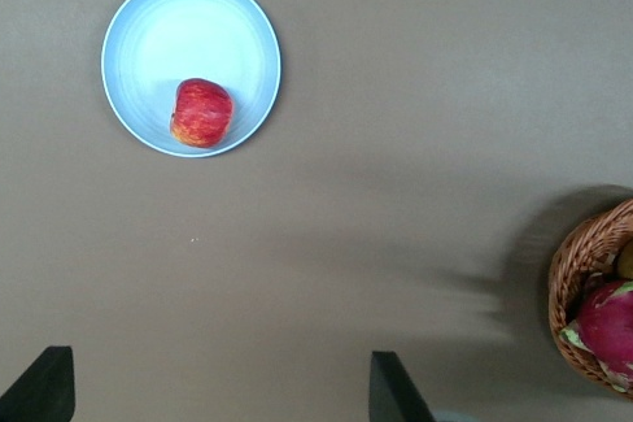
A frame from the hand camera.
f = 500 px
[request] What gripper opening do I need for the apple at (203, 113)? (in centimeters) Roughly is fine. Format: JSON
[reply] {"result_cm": 6}
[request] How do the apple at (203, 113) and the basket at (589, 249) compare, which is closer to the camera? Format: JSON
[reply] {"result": "apple"}
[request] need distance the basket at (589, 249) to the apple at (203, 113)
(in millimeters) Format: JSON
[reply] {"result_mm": 493}
